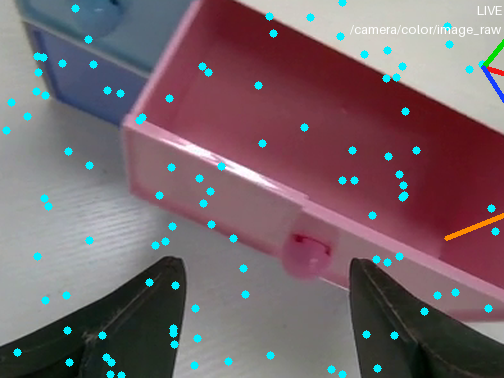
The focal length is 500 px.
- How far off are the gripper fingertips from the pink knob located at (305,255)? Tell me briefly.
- 4.0 cm in a straight line.
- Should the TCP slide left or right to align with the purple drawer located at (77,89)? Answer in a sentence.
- For the purple drawer located at (77,89), it's left.
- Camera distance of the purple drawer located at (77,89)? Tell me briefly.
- Close to 27.3 cm.
